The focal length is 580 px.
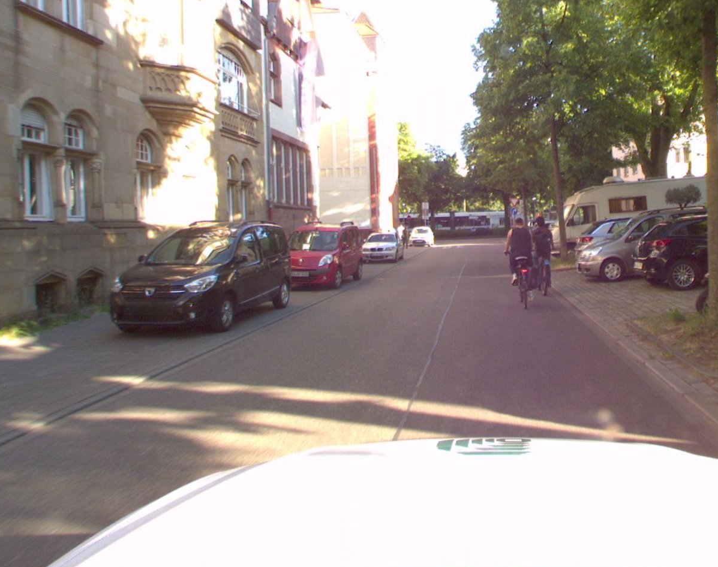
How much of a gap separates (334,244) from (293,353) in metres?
10.4

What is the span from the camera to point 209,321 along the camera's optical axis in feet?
32.4

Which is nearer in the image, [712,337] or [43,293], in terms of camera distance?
[712,337]

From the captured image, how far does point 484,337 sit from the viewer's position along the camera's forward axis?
809 centimetres

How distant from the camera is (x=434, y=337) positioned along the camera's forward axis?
8.20 m

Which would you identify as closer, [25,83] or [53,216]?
[25,83]

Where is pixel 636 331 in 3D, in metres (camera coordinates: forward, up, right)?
(7.45, -0.67, 3.78)

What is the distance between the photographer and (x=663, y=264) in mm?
10816

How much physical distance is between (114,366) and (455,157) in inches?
2483

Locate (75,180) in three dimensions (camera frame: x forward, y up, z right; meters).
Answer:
(12.68, 2.09, -5.39)

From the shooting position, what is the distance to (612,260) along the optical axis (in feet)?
44.3

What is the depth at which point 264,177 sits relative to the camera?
71.5 ft

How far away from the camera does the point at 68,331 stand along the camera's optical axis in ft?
35.4

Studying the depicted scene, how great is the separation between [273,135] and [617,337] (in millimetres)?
17840

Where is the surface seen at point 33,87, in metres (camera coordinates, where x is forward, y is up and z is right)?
(11.02, 3.39, -5.42)

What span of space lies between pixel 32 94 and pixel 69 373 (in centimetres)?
570

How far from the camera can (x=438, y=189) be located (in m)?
64.4

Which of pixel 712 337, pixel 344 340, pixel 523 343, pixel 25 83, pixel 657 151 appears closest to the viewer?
pixel 712 337

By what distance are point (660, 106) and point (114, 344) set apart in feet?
89.7

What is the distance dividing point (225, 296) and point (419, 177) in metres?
49.7

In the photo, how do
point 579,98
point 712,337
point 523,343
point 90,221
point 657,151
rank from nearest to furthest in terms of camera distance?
point 712,337 < point 523,343 < point 90,221 < point 579,98 < point 657,151

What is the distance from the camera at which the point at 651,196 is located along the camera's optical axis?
19.5 meters

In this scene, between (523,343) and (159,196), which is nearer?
(523,343)
